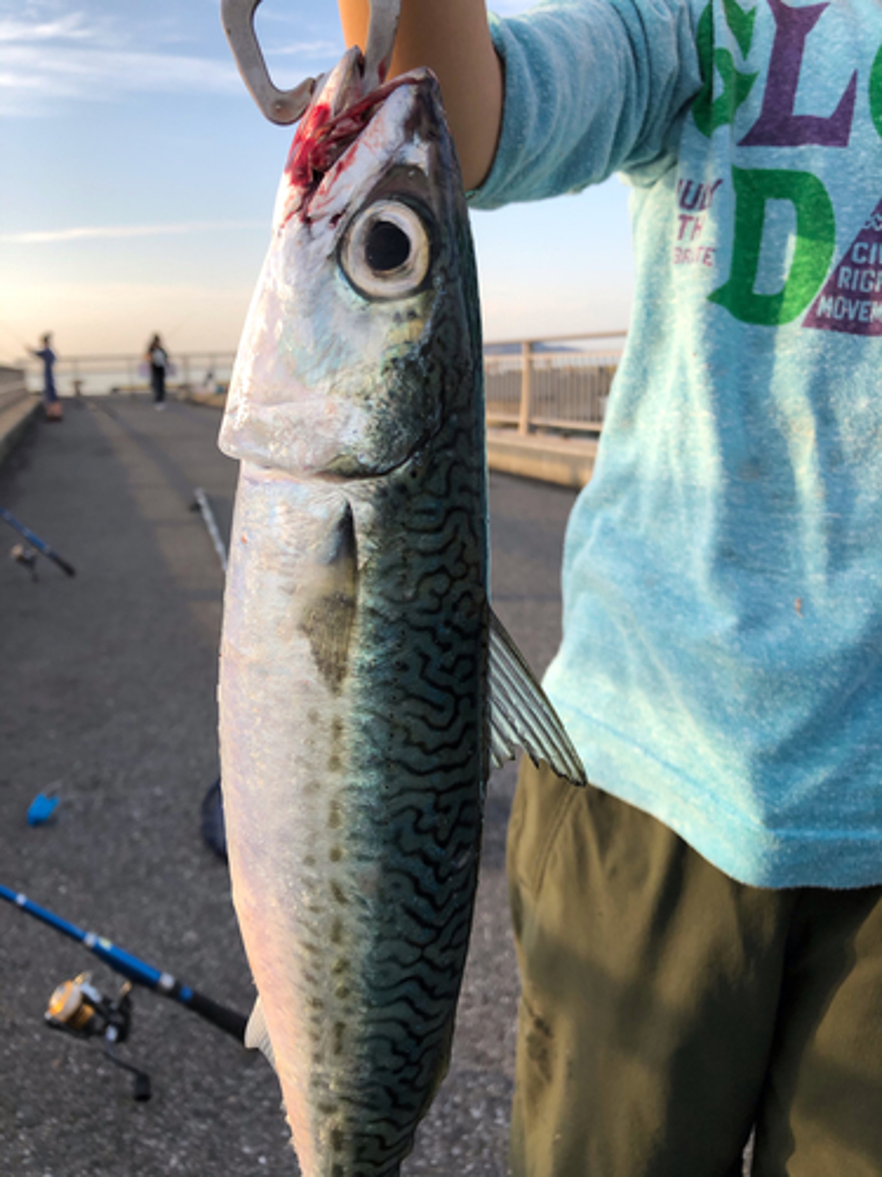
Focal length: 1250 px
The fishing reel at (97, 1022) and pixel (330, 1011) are 55.9cm apart.
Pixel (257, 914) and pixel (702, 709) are 24.2cm apart.
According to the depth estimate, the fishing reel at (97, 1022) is 98.1cm from the camera.
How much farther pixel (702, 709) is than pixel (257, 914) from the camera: 11.9cm.
